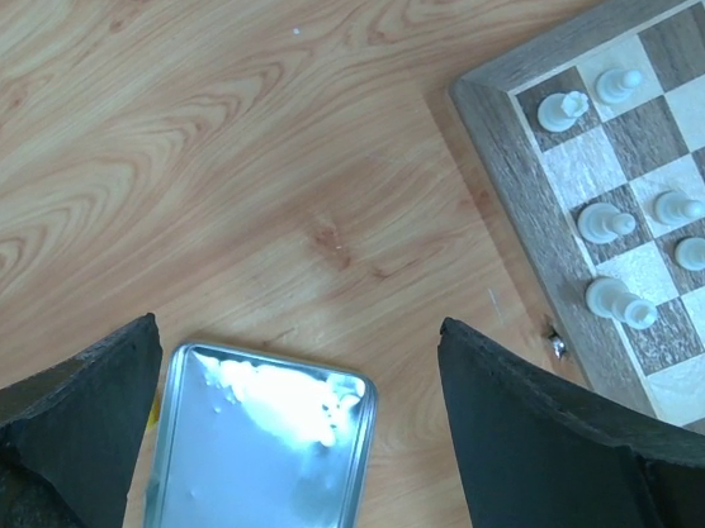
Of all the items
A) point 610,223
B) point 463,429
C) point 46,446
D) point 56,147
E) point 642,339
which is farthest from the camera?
point 56,147

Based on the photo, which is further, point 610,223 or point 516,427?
point 610,223

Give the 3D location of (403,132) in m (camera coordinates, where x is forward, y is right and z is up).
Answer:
(0.298, 0.027, 0.071)

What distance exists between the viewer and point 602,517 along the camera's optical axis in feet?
0.239

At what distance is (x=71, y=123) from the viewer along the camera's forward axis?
11.92 inches

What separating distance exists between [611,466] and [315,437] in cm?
26.2

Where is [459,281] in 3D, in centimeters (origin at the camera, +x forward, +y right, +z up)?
(30.6, 5.8, -1.0)

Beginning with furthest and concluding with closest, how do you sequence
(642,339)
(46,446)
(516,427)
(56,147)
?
(56,147) → (642,339) → (516,427) → (46,446)

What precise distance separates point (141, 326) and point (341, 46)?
0.217 metres

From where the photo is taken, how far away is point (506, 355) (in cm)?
11.8

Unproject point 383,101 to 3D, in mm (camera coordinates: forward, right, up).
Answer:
(296, 16, 87)

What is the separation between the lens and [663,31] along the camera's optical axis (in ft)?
0.866

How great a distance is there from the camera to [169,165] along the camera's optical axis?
30.4 centimetres

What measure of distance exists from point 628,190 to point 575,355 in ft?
0.277

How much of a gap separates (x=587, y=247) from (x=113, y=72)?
10.60 inches

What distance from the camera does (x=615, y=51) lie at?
0.266 metres

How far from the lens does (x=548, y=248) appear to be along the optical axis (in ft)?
0.911

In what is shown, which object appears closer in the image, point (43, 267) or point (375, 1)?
point (375, 1)

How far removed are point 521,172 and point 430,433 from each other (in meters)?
0.152

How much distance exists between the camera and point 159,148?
303 mm

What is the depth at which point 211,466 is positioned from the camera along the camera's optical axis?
1.051ft

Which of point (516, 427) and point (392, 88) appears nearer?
point (516, 427)

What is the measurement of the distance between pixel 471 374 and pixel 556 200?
6.94 inches
